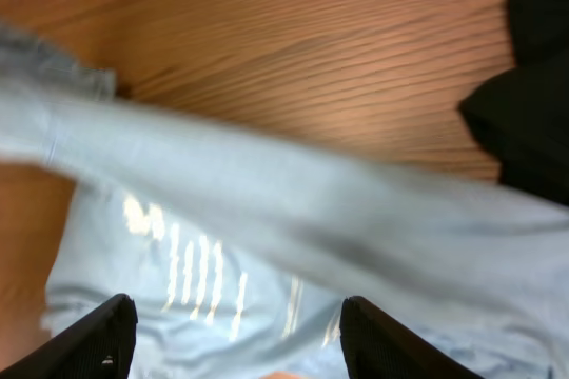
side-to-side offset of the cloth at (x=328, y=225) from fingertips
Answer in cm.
9.1 centimetres to the right.
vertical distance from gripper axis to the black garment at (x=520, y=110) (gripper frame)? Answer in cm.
1.7 centimetres up.
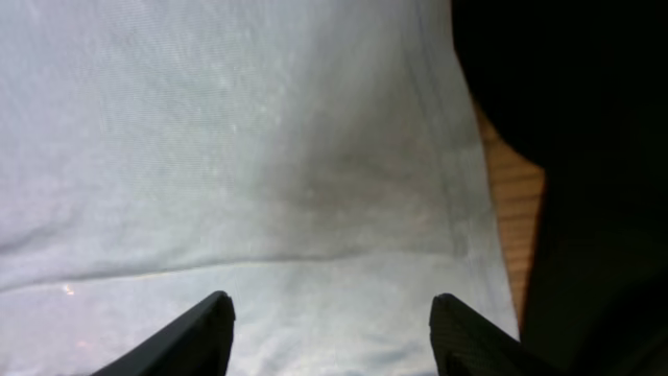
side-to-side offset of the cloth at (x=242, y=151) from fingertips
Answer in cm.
3.8 centimetres to the left.
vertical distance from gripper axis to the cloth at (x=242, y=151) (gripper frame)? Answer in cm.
2.5 centimetres up.
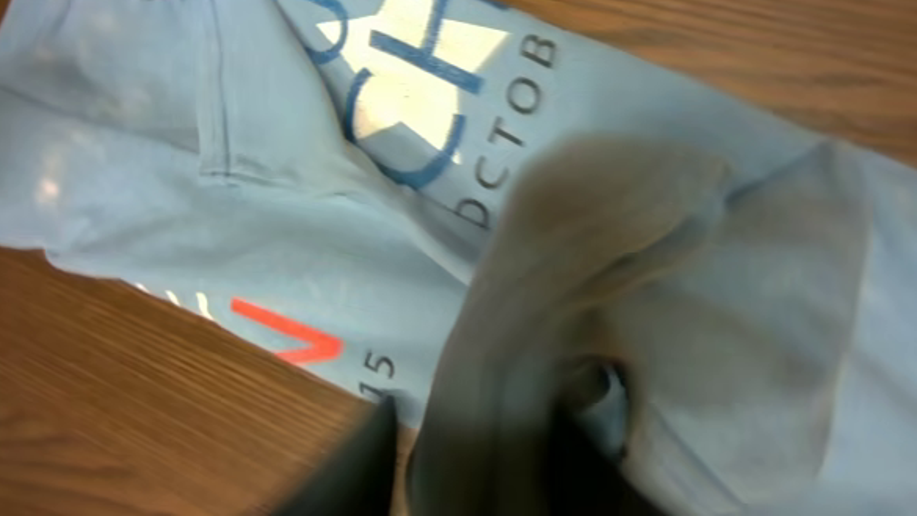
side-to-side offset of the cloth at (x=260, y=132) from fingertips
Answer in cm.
9.4 centimetres to the left.
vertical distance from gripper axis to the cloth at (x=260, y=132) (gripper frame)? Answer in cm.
1.7 centimetres up.
